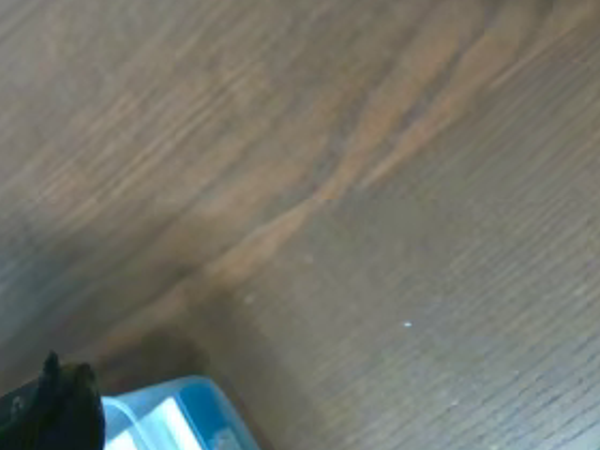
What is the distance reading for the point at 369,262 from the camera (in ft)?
1.049

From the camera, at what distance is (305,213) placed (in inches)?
13.16

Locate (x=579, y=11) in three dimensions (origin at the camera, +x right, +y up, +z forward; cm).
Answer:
(11.8, 9.1, 27.4)

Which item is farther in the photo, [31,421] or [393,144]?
[393,144]

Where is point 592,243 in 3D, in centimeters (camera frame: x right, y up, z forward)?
(12.1, -0.8, 27.4)

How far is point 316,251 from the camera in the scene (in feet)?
1.089

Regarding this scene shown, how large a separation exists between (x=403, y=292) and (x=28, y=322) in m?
0.211

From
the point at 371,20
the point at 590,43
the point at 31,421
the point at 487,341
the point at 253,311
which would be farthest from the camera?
the point at 253,311

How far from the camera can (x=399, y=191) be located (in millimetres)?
313

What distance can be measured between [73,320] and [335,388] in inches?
5.89

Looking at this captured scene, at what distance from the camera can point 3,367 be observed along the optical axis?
417 mm

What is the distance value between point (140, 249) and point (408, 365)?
15.1 centimetres

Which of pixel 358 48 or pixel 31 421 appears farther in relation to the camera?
pixel 358 48

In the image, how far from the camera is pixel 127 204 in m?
0.380

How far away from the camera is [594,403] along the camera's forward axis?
275 mm

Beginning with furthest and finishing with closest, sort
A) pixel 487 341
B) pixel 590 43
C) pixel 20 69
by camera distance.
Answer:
pixel 20 69 → pixel 487 341 → pixel 590 43

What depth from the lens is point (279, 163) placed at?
1.115ft

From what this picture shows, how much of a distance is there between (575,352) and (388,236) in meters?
0.095

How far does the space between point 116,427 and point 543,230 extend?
19.3 centimetres

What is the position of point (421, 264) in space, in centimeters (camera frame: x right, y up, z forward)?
(5.4, -1.8, 30.9)

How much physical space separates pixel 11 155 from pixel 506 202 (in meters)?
0.274

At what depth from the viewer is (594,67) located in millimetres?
272

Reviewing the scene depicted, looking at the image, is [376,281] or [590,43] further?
[376,281]
